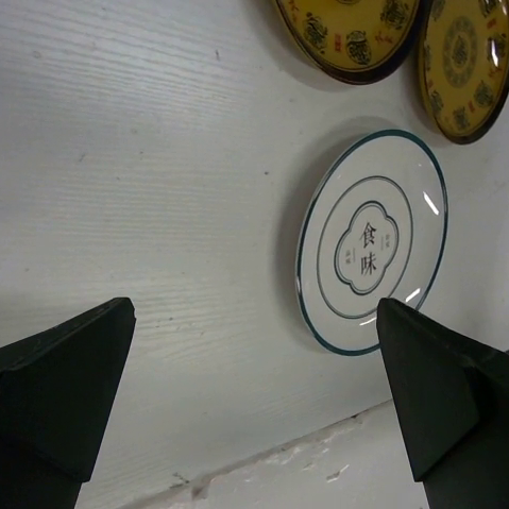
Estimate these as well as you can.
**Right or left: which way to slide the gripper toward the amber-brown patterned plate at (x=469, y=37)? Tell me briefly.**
Hmm, right.

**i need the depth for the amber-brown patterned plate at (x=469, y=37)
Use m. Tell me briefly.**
I'd estimate 0.357 m.

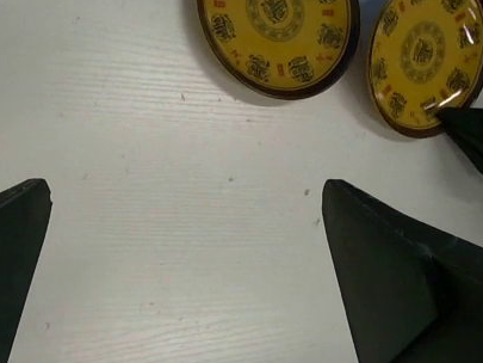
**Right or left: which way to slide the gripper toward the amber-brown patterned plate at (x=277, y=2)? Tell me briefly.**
Hmm, right.

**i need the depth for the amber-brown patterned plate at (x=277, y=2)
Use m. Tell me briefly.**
I'd estimate 0.383 m.

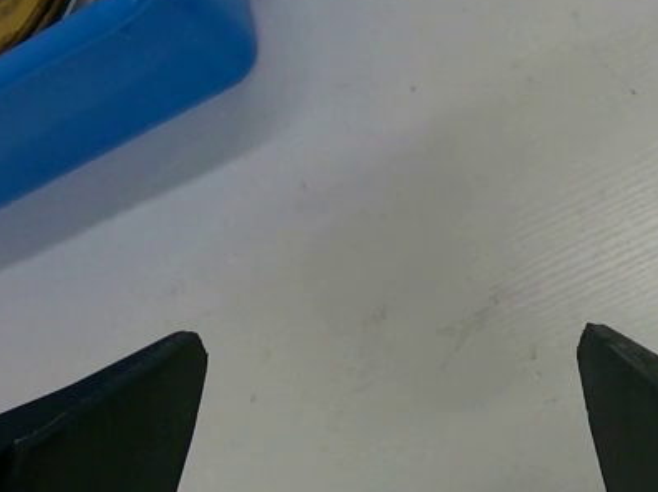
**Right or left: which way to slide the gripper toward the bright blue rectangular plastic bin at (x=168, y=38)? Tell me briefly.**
Hmm, left.

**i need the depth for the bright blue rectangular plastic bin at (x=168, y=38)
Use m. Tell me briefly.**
I'd estimate 0.372 m.

